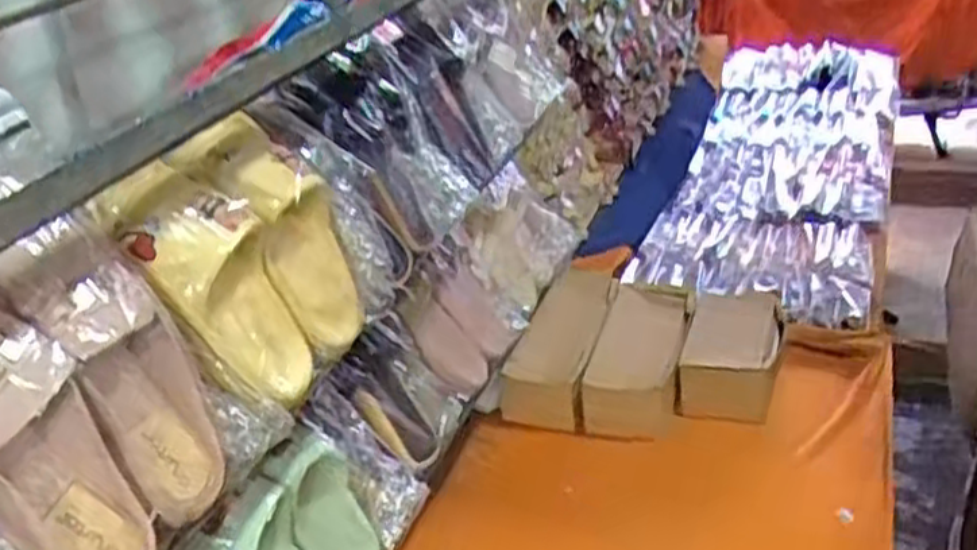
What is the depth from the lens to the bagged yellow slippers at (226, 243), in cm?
75.9
